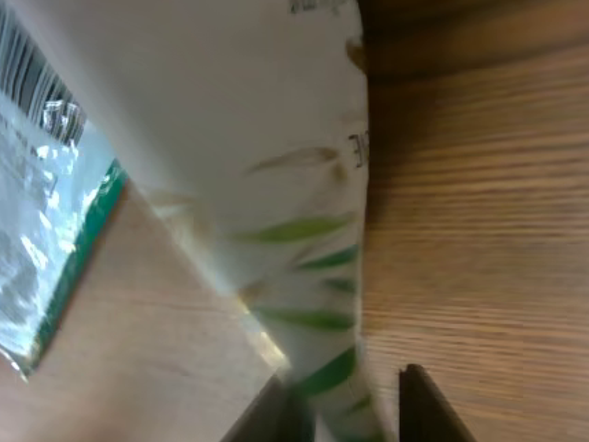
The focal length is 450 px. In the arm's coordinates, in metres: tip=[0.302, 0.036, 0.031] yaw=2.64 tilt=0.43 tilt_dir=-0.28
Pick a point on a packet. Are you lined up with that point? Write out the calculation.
Packet: at (15, 177)
Going straight down, the gripper lands at: (402, 283)
Offset right in the picture ≈ -0.141 m
Offset up in the picture ≈ 0.013 m
Picture right, in the arm's axes = (cos(yaw), sin(yaw)) = (cos(2.64), sin(2.64)) = (-0.877, 0.481)
Picture up, in the arm's axes = (-sin(yaw), cos(yaw)) = (-0.481, -0.877)
Move = offset right × picture right + offset up × picture up = -0.141 × (-0.877, 0.481) + 0.013 × (-0.481, -0.877) = (0.117, -0.079) m
Goal = tip + move = (0.302, 0.036) + (0.117, -0.079) = (0.419, -0.043) m
Distance to move = √(0.117² + (-0.079)²) = 0.141 m
Lined up (within 0.02 m)? 0.141 ≥ 0.02, so no
